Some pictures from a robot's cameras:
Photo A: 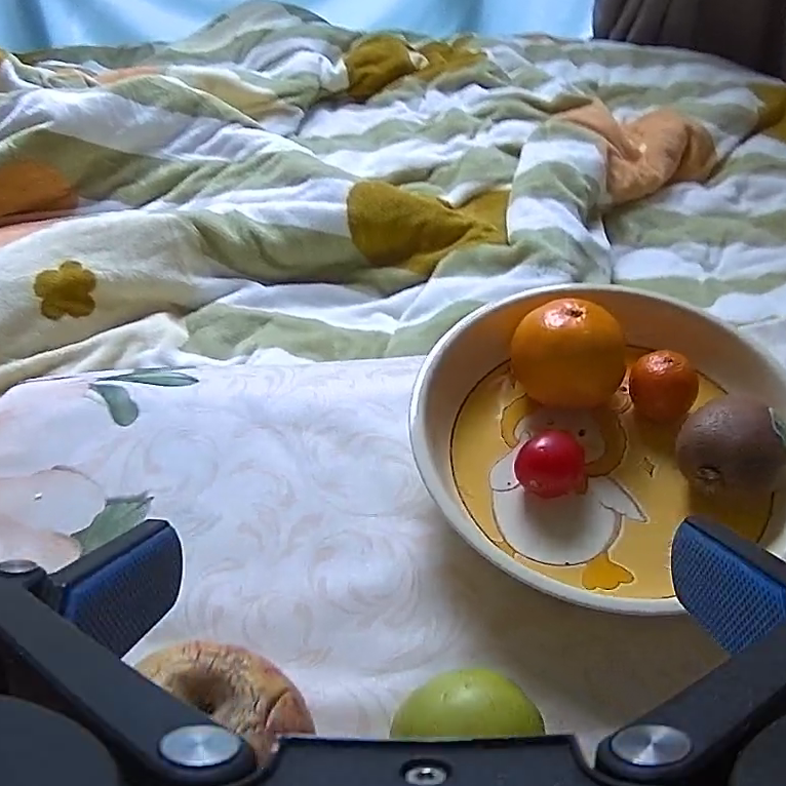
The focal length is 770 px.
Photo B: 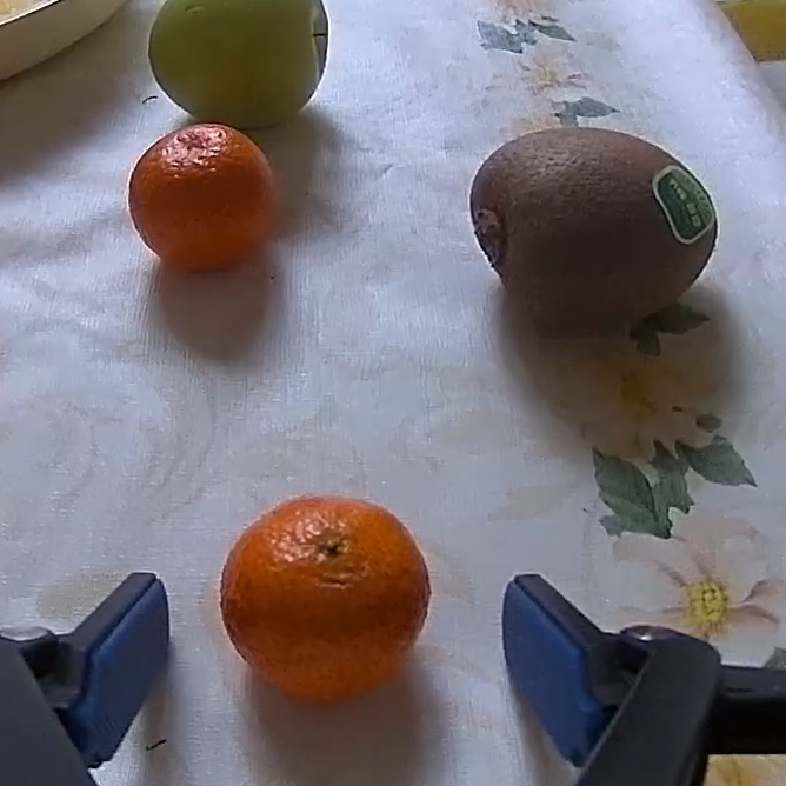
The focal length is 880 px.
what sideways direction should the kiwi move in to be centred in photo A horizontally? Left.
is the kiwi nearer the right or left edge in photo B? Right.
